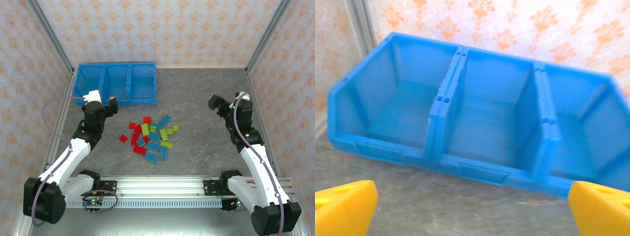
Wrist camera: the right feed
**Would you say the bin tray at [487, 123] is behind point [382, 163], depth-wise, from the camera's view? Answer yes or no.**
Yes.

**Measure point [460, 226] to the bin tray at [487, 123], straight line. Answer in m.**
0.20 m.

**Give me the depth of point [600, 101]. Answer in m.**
0.40 m.

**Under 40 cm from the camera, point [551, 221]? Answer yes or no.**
Yes.

